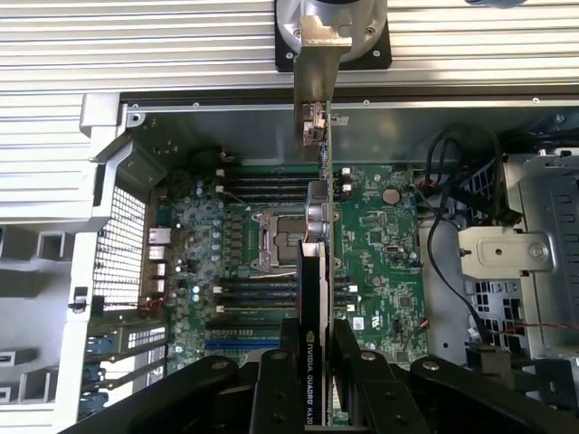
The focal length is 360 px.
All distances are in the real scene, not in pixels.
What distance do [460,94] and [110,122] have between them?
284 mm

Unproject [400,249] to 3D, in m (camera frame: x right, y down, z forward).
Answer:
(0.123, 0.032, 0.400)

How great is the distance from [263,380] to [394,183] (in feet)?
1.193

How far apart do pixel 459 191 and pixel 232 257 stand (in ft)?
0.900

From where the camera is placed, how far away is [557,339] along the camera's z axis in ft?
1.018

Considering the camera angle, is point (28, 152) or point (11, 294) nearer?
point (11, 294)

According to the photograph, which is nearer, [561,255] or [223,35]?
[561,255]

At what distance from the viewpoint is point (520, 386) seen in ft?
1.019

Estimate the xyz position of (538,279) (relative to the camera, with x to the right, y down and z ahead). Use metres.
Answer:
(0.225, 0.053, 0.320)

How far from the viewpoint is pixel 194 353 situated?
1.273ft

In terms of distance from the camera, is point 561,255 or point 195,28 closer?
point 561,255

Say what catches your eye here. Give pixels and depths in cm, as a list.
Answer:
- black cooler (309, 299): 15.5 cm
- silver end bracket (312, 81): 17.2 cm

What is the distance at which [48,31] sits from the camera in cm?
51.3

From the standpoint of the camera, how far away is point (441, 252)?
41.7 centimetres

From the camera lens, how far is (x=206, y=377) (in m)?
0.101

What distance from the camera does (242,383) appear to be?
107 mm

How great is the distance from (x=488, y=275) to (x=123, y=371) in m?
0.331

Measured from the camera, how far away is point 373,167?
430 mm
